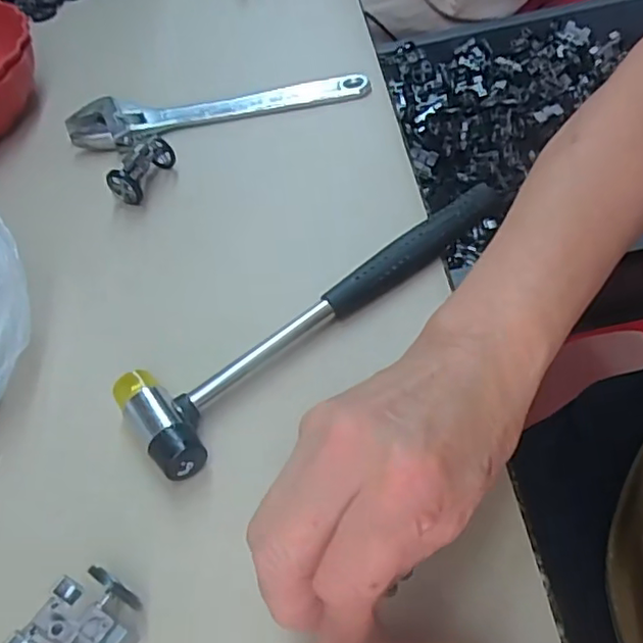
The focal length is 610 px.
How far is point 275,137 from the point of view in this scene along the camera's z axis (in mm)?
488

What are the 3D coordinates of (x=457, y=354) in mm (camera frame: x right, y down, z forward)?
(54, 14, 240)

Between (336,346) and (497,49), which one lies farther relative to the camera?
(497,49)

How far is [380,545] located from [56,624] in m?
0.145

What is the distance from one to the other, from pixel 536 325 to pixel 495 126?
42.4 cm

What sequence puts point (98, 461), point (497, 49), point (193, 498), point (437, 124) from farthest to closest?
point (497, 49) > point (437, 124) > point (98, 461) > point (193, 498)

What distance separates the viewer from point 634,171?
0.976ft

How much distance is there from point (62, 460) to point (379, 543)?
21.5 centimetres

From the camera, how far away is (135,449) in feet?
1.059

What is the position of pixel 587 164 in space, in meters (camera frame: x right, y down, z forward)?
(0.132, -0.077, 0.300)

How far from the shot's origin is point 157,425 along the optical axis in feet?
0.989

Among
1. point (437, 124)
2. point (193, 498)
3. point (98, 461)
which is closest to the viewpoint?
point (193, 498)

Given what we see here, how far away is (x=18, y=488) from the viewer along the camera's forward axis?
0.323m

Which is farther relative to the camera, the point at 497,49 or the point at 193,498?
the point at 497,49

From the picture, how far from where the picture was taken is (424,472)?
18.6 cm

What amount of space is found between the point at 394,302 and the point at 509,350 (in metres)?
0.122

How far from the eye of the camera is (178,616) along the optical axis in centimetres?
26.7

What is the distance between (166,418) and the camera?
302mm

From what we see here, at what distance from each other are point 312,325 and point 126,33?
482mm

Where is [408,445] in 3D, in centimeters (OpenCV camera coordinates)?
(2.8, 3.9, 19.0)

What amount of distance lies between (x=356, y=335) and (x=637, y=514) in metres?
0.175

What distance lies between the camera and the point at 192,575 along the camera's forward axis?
27.7cm
